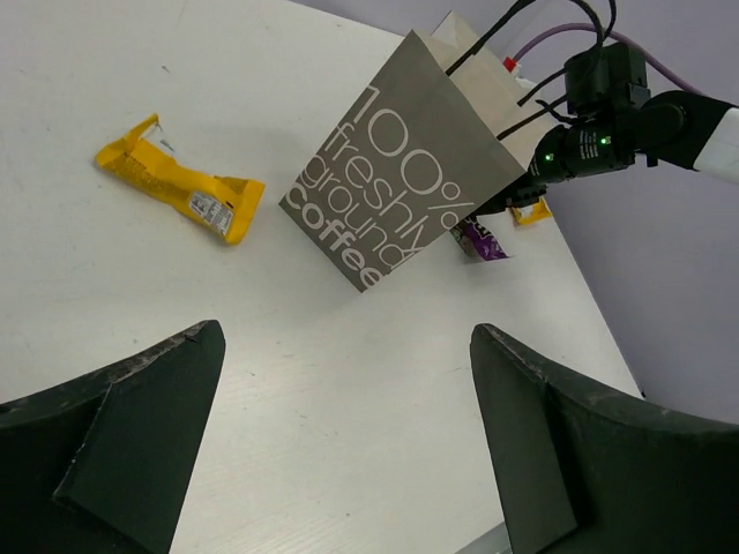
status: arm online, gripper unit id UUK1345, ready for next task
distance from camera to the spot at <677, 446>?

5.3 centimeters.

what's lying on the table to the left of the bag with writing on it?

a yellow snack packet is lying to the left of the bag.

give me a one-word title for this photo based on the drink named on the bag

coffee

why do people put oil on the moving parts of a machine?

oil cuts down friction so the parts move smoothly and wear out more slowly.

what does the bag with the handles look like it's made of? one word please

paper

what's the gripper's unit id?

it's UUK1345

